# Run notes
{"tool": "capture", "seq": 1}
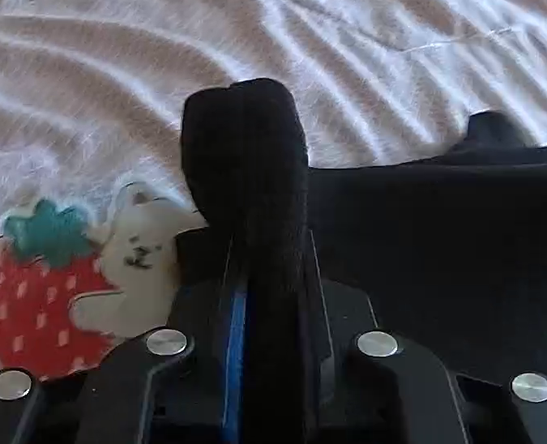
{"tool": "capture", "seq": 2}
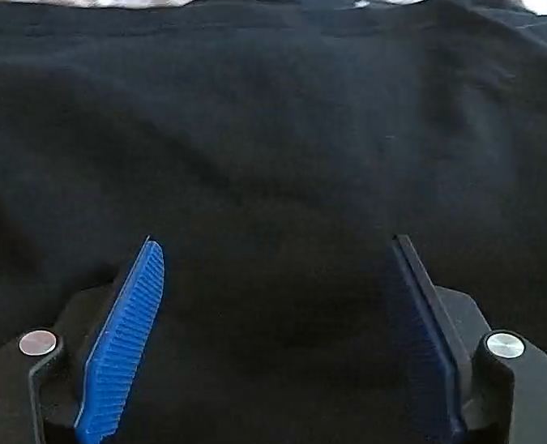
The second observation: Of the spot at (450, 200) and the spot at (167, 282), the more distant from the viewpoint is the spot at (450, 200).
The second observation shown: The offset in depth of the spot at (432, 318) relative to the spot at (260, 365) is -3.9 centimetres.
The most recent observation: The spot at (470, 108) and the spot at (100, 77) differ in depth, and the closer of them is the spot at (100, 77).
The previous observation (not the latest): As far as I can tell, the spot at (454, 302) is 16.8 centimetres from the camera.
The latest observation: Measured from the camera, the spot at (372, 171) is 16.0 centimetres away.
